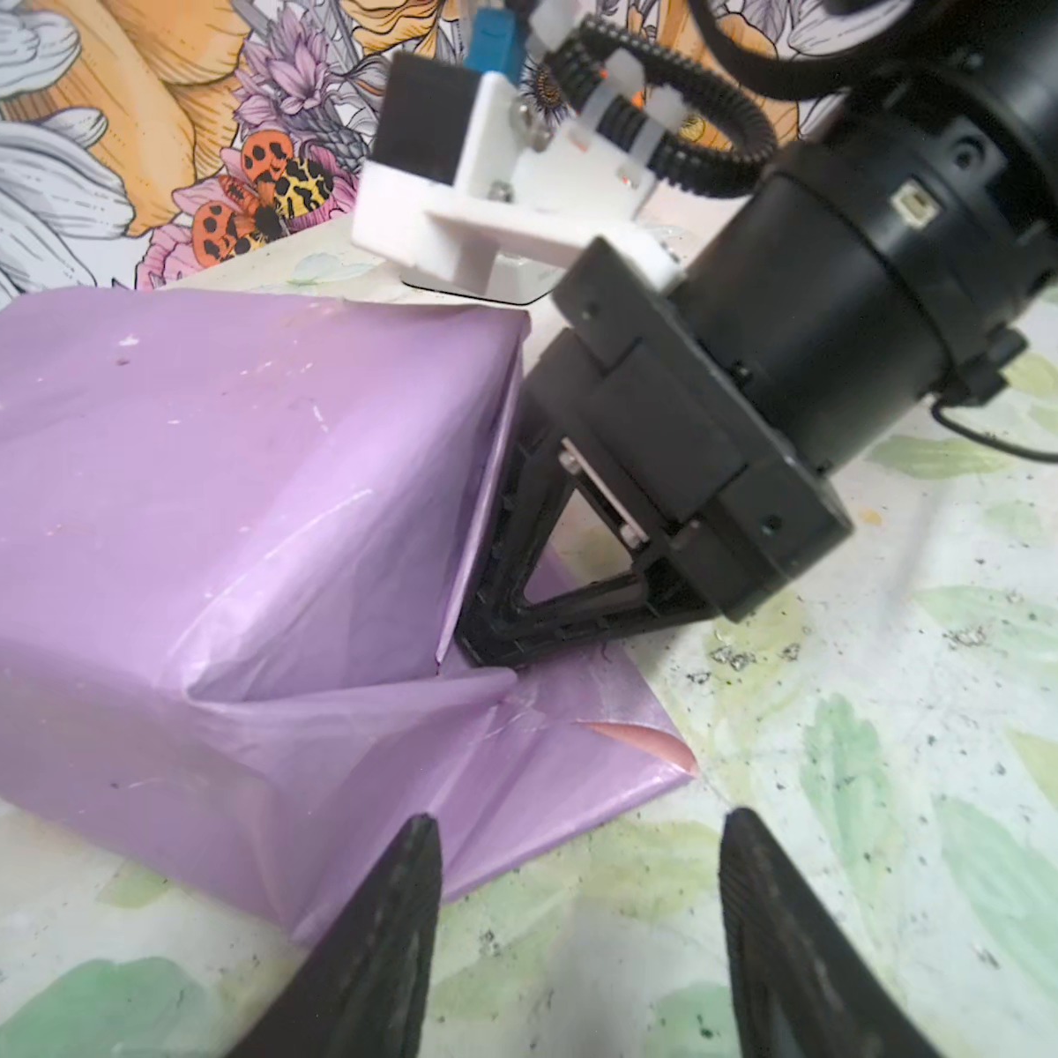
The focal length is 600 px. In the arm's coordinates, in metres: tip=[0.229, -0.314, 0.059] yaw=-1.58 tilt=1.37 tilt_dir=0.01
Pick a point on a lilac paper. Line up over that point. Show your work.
Lilac paper: pixel (119, 523)
Where the gripper would land: (600, 964)
Gap right in the image ≈ -0.086 m
Gap up in the image ≈ 0.048 m
Image right, in the arm's axes = (cos(yaw), sin(yaw)) = (cos(-1.58), sin(-1.58)) = (-0.009, -1.000)
Image up, in the arm's axes = (-sin(yaw), cos(yaw)) = (1.000, -0.009)
Move = gap right × image right + gap up × image up = -0.086 × (-0.009, -1.000) + 0.048 × (1.000, -0.009) = (0.049, 0.086) m
Goal = tip + move = (0.229, -0.314) + (0.049, 0.086) = (0.278, -0.228) m
Distance to move = √(0.049² + 0.086²) = 0.099 m
Lined up to begin with (within 0.02 m)? 0.099 ≥ 0.02, so no
